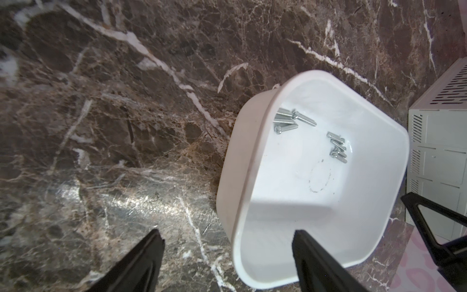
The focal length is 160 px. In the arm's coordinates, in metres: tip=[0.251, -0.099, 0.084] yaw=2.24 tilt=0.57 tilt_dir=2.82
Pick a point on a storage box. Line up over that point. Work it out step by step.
Storage box: at (228, 177)
Going straight down, the gripper lands at: (193, 189)
Error right in the picture ≈ 0.023 m
Error up in the picture ≈ 0.016 m
Picture right, in the arm's axes = (cos(yaw), sin(yaw)) = (cos(2.24), sin(2.24)) = (-0.620, 0.784)
Picture up, in the arm's axes = (-sin(yaw), cos(yaw)) = (-0.784, -0.620)
Move = error right × picture right + error up × picture up = 0.023 × (-0.620, 0.784) + 0.016 × (-0.784, -0.620) = (-0.027, 0.008) m
New position = tip + move = (0.251, -0.099) + (-0.027, 0.008) = (0.224, -0.091) m
Distance to move = √((-0.027)² + 0.008²) = 0.028 m
Lined up before the move (within 0.02 m)? 0.028 ≥ 0.02, so no
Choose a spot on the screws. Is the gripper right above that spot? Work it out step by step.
Screws: at (291, 121)
Going straight down, the gripper lands at: (193, 189)
Error right in the picture ≈ 0.115 m
Error up in the picture ≈ 0.060 m
Picture right, in the arm's axes = (cos(yaw), sin(yaw)) = (cos(2.24), sin(2.24)) = (-0.620, 0.784)
Picture up, in the arm's axes = (-sin(yaw), cos(yaw)) = (-0.784, -0.620)
Move = error right × picture right + error up × picture up = 0.115 × (-0.620, 0.784) + 0.060 × (-0.784, -0.620) = (-0.118, 0.053) m
New position = tip + move = (0.251, -0.099) + (-0.118, 0.053) = (0.133, -0.046) m
Distance to move = √((-0.118)² + 0.053²) = 0.129 m
Lined up (within 0.02 m)? 0.129 ≥ 0.02, so no
